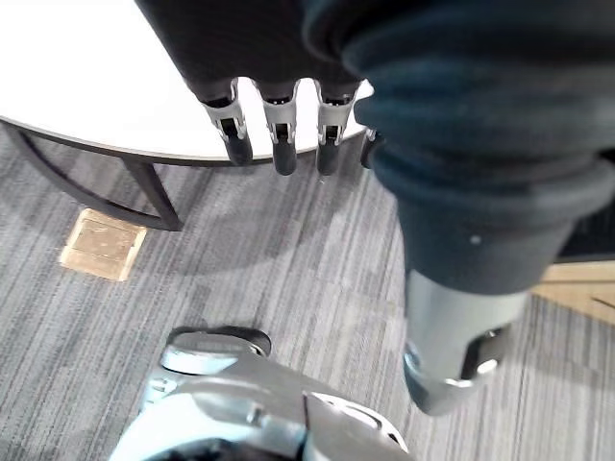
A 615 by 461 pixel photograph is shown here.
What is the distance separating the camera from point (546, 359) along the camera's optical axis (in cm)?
81.3

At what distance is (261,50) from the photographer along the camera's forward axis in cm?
8.2

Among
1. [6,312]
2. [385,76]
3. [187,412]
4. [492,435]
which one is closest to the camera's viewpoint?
[385,76]

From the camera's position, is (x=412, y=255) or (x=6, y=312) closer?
(x=412, y=255)

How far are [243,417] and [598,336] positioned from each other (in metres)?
1.11

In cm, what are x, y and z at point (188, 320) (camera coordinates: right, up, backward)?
(-26.8, -17.2, -61.8)

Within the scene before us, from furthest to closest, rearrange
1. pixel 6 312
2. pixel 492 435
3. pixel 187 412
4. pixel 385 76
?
1. pixel 492 435
2. pixel 6 312
3. pixel 187 412
4. pixel 385 76

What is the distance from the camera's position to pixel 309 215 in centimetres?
69.5

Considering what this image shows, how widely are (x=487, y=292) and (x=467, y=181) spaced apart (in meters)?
0.03

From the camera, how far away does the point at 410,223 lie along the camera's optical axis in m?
0.07

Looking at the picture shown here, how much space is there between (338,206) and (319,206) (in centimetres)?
4.8

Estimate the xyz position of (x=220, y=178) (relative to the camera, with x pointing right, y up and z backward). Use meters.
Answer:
(-0.216, 0.139, -0.662)

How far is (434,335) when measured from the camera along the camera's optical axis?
88 mm

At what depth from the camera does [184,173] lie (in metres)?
0.65

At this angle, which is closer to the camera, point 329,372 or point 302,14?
point 302,14

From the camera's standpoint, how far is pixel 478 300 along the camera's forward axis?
73 mm

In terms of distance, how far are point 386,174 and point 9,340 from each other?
0.81 metres

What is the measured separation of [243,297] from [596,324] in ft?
3.31

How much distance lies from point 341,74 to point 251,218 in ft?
1.95

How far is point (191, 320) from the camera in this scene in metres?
0.62

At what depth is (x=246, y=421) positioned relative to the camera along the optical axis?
178 millimetres

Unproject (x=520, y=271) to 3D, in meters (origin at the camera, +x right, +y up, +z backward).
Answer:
(0.046, -0.007, -0.065)
